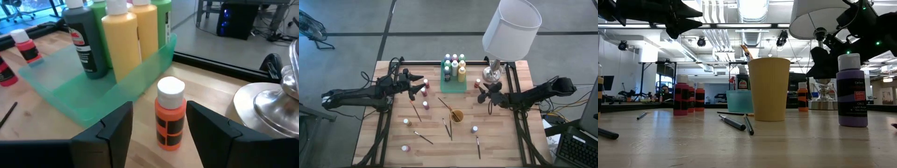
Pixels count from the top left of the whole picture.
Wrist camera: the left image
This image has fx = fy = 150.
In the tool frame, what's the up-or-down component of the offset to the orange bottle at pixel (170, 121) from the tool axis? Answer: 38 millimeters down
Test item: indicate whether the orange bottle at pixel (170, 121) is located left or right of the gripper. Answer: right
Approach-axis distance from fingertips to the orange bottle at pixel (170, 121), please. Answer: 38 millimeters
